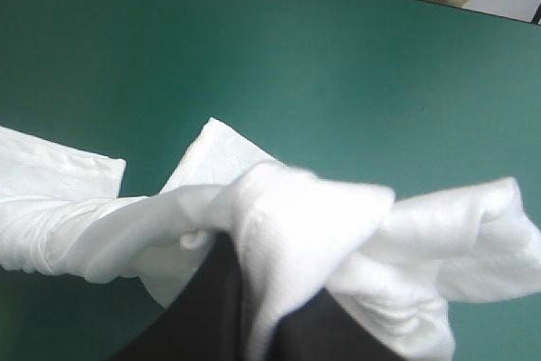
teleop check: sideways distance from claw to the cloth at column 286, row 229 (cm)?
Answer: right 0.7 cm
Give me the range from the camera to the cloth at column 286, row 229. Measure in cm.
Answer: 10.0 cm
